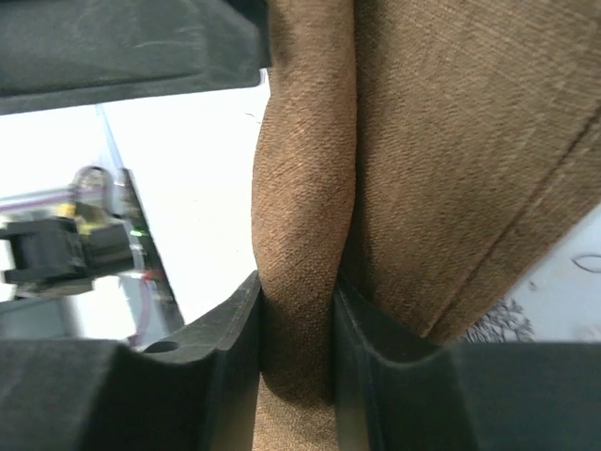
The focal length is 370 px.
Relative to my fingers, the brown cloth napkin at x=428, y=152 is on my right.
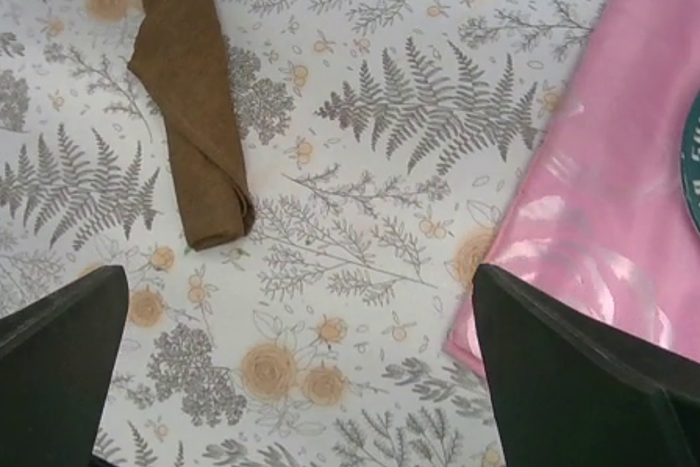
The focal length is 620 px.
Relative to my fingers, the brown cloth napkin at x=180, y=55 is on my left.
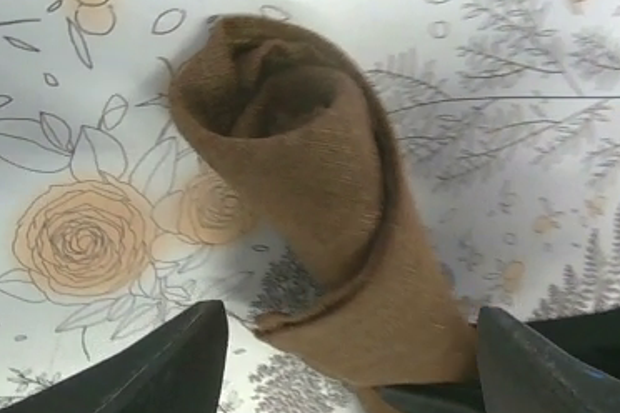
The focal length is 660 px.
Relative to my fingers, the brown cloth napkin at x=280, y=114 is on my left.
